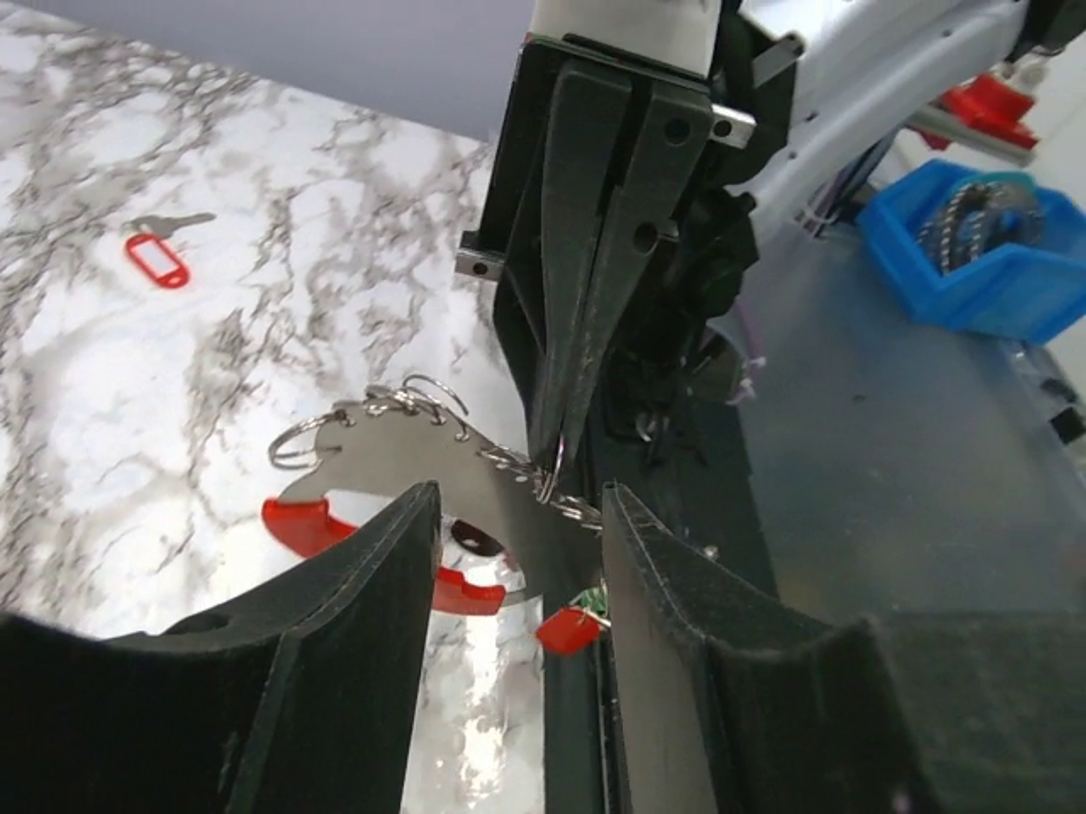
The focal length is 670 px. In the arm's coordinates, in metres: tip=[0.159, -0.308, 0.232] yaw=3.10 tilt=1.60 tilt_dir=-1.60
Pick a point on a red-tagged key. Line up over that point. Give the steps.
Red-tagged key: pixel (148, 250)
Where the gripper would land: (396, 754)
Gap right in the picture ≈ -0.208 m
Gap up in the picture ≈ 0.286 m
Picture right, in the arm's axes = (cos(yaw), sin(yaw)) = (cos(3.10), sin(3.10)) = (-0.999, 0.042)
Picture up, in the arm's axes = (-sin(yaw), cos(yaw)) = (-0.042, -0.999)
Move = gap right * picture right + gap up * picture up = -0.208 * (-0.999, 0.042) + 0.286 * (-0.042, -0.999) = (0.196, -0.294) m
Target = tip + move = (0.159, -0.308) + (0.196, -0.294) = (0.355, -0.602) m
Distance to move = sqrt(0.196^2 + (-0.294)^2) = 0.353 m
Already lined up (within 0.02 m)? 0.353 >= 0.02, so no
